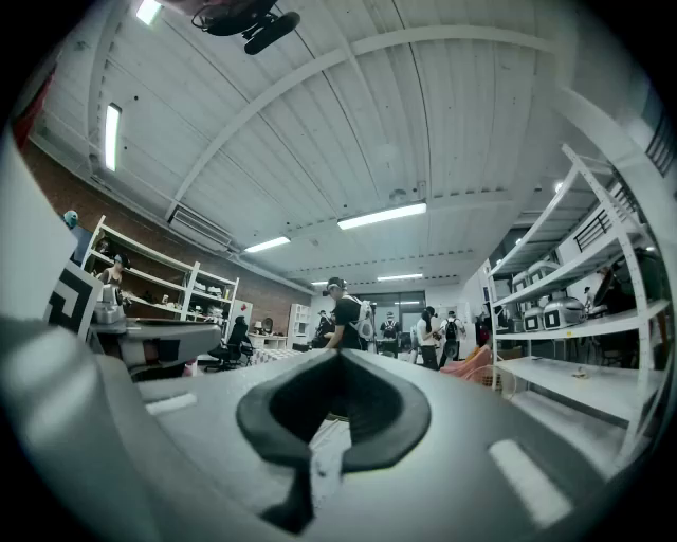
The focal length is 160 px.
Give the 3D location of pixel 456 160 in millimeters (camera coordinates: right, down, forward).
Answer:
(1341, -1269, 1371)

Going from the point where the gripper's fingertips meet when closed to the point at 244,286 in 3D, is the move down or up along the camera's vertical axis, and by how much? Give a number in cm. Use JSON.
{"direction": "down", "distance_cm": 38.7}

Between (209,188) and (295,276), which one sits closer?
(209,188)

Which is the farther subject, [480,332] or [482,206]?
[480,332]

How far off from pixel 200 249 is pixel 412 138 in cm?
445.2

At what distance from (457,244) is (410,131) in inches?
103.85

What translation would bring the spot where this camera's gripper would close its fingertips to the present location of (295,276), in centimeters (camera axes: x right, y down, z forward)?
(-144.3, 15.6, 498.8)

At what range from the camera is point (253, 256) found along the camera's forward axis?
13.957ft

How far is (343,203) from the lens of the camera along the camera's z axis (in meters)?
2.27

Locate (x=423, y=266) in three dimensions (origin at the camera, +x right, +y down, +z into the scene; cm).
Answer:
(227.5, -11.5, 403.5)

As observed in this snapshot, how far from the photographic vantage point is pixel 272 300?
4.77 metres

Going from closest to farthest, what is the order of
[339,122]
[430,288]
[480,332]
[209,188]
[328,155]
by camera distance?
[339,122], [328,155], [209,188], [480,332], [430,288]

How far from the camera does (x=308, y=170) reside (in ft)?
5.80

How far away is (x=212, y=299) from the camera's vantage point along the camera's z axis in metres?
2.74

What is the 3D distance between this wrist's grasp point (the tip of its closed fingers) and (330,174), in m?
2.12

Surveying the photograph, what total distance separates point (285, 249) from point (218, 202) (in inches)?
71.70

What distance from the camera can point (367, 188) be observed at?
198.5 cm

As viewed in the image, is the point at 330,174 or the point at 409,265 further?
the point at 409,265

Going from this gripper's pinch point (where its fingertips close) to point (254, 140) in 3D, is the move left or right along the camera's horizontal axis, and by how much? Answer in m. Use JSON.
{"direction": "left", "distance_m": 0.942}

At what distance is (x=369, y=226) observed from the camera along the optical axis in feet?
9.07

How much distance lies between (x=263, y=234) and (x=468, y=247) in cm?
447.6

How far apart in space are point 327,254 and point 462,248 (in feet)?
10.52

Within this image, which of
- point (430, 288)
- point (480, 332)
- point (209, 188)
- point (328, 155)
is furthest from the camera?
point (430, 288)

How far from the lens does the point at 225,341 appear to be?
2712mm

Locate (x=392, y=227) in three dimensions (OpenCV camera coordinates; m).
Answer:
(0.949, -0.778, 2.718)

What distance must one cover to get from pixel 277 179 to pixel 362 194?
3.850 ft

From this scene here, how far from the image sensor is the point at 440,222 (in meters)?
2.45
